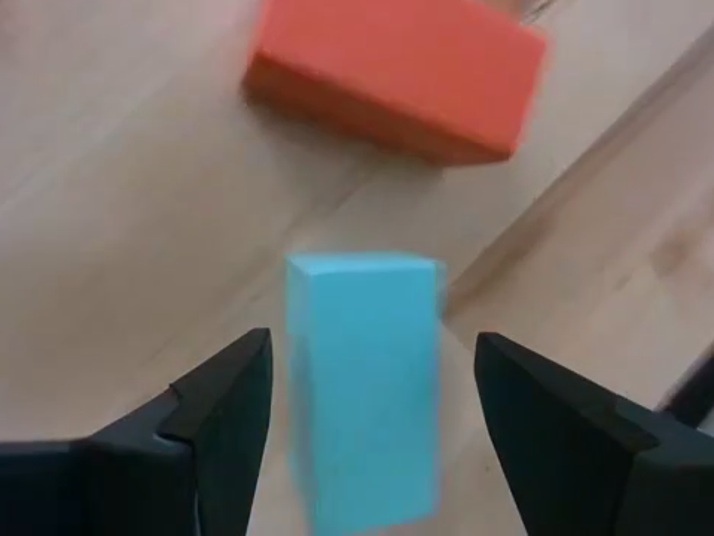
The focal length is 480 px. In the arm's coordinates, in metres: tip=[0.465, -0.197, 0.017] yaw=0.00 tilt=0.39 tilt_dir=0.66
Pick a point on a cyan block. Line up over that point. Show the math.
Cyan block: pixel (365, 378)
Going straight down, the gripper lands at: (389, 356)
Gap right in the picture: about -0.007 m
Gap up in the picture: about -0.004 m
Picture right, in the arm's axes = (cos(yaw), sin(yaw)) = (cos(0.00), sin(0.00)) = (1.000, 0.000)
Picture up, in the arm's axes = (-sin(yaw), cos(yaw)) = (0.000, 1.000)
Move = gap right * picture right + gap up * picture up = -0.007 * (1.000, 0.000) + (-0.004) * (0.000, 1.000) = (-0.007, -0.004) m
Goal = tip + move = (0.465, -0.197) + (-0.007, -0.004) = (0.458, -0.201) m
Distance to move = sqrt((-0.007)^2 + (-0.004)^2) = 0.008 m
Lined up to begin with (within 0.02 m)? 0.008 < 0.02, so yes
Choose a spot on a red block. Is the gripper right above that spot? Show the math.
Red block: pixel (396, 75)
Going straight down, the gripper lands at: (389, 356)
Gap right in the picture: about -0.001 m
Gap up in the picture: about 0.060 m
Picture right, in the arm's axes = (cos(yaw), sin(yaw)) = (cos(0.00), sin(0.00)) = (1.000, 0.000)
Picture up, in the arm's axes = (-sin(yaw), cos(yaw)) = (0.000, 1.000)
Move = gap right * picture right + gap up * picture up = -0.001 * (1.000, 0.000) + 0.060 * (0.000, 1.000) = (-0.001, 0.060) m
Goal = tip + move = (0.465, -0.197) + (-0.001, 0.060) = (0.464, -0.137) m
Distance to move = sqrt((-0.001)^2 + 0.060^2) = 0.060 m
Lined up (within 0.02 m)? 0.060 >= 0.02, so no
